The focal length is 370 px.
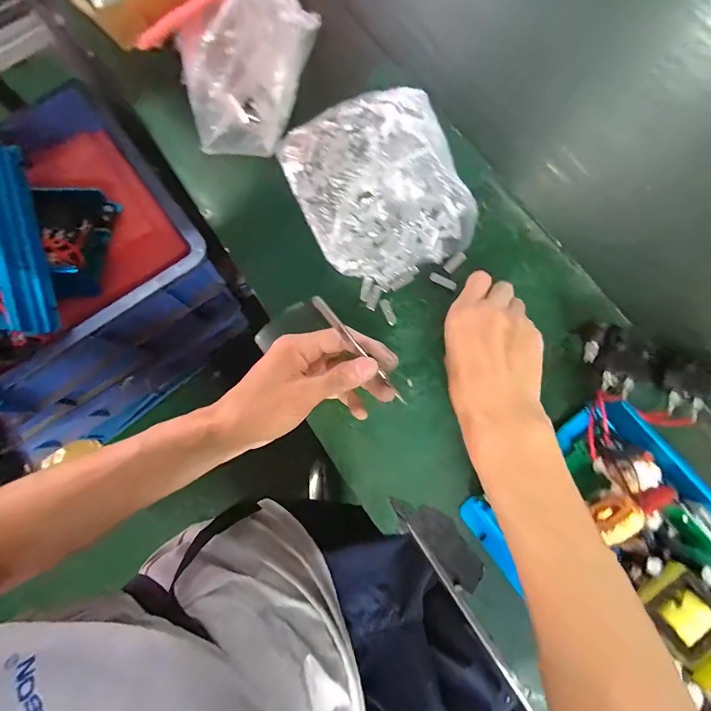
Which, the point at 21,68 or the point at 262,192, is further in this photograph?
the point at 21,68

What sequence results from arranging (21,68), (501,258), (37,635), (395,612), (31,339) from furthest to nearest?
(21,68), (31,339), (395,612), (501,258), (37,635)

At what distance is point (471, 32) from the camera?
985mm

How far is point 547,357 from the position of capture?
372 mm

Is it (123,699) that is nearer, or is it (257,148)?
(123,699)

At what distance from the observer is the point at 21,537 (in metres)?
0.274

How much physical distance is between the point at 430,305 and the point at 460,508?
7.60 inches

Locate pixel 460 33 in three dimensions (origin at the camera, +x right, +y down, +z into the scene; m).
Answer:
(0.281, -0.864, 0.994)

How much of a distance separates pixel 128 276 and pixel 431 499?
56.7 centimetres

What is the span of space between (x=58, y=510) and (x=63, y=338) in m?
0.335

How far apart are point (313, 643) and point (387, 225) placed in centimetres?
43.5

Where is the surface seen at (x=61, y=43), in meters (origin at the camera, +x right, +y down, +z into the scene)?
(-0.436, -0.463, 0.550)

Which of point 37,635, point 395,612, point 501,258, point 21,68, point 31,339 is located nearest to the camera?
point 37,635

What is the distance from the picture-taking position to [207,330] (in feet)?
2.439

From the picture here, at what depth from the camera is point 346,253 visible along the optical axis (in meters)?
0.375

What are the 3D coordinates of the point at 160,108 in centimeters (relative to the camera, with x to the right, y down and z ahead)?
(-22.2, -28.1, 42.2)

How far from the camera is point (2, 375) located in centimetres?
48.3

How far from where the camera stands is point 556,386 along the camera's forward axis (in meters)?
0.363

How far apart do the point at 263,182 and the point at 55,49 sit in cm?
44.3

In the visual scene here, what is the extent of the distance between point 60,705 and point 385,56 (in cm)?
131.7

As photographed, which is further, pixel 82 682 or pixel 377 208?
pixel 377 208

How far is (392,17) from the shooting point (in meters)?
0.936

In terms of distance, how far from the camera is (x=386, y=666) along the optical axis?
402mm
